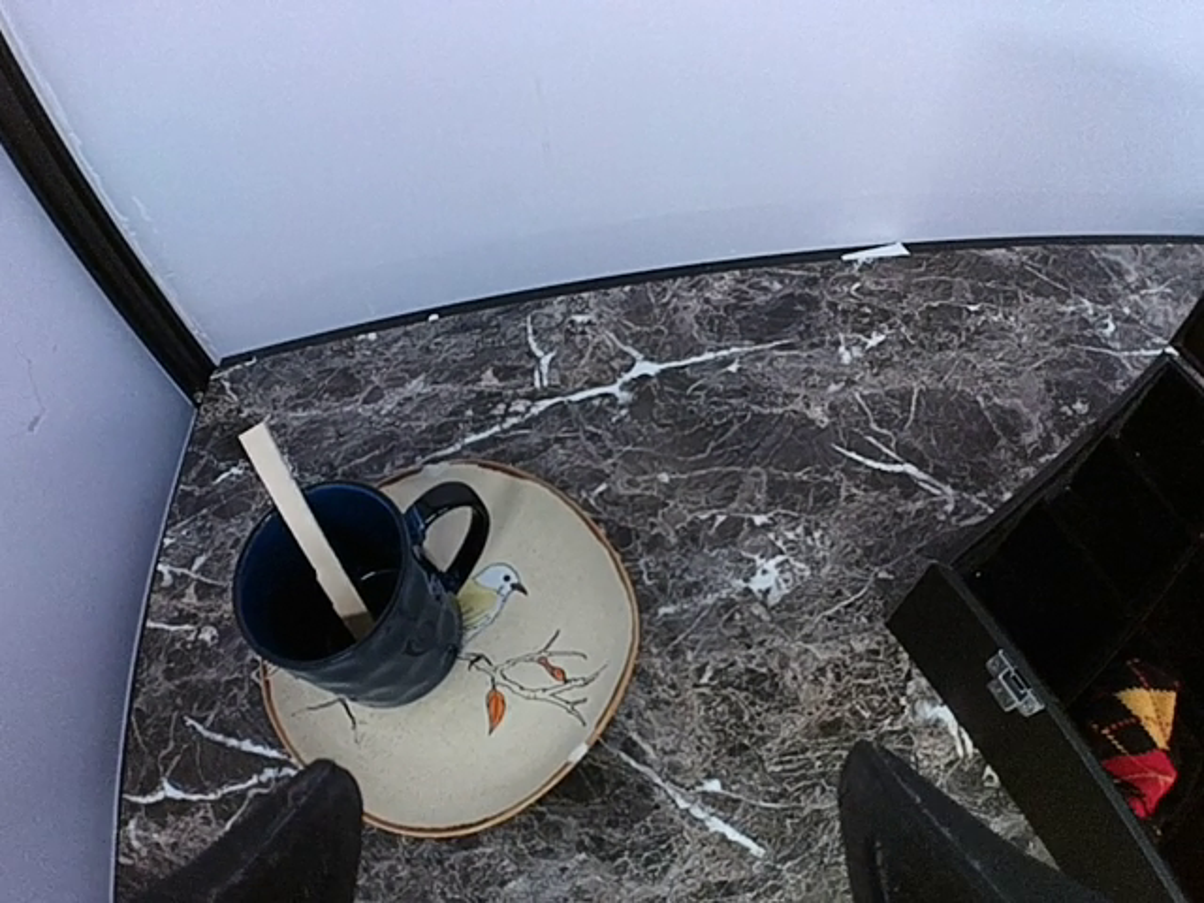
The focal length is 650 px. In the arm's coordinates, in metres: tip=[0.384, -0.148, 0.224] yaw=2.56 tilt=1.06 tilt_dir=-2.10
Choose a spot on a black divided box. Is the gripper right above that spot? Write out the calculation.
Black divided box: pixel (1077, 582)
Going straight down, the gripper lands at: (643, 843)
Offset right in the picture ≈ 0.224 m
Offset up in the picture ≈ 0.086 m
Picture right, in the arm's axes = (cos(yaw), sin(yaw)) = (cos(2.56), sin(2.56)) = (-0.836, 0.549)
Picture up, in the arm's axes = (-sin(yaw), cos(yaw)) = (-0.549, -0.836)
Move = offset right * picture right + offset up * picture up = 0.224 * (-0.836, 0.549) + 0.086 * (-0.549, -0.836) = (-0.234, 0.051) m
Target = tip + move = (0.384, -0.148) + (-0.234, 0.051) = (0.150, -0.097) m
Length of the move = sqrt((-0.234)^2 + 0.051^2) = 0.239 m
Lined up (within 0.02 m)? 0.239 >= 0.02, so no
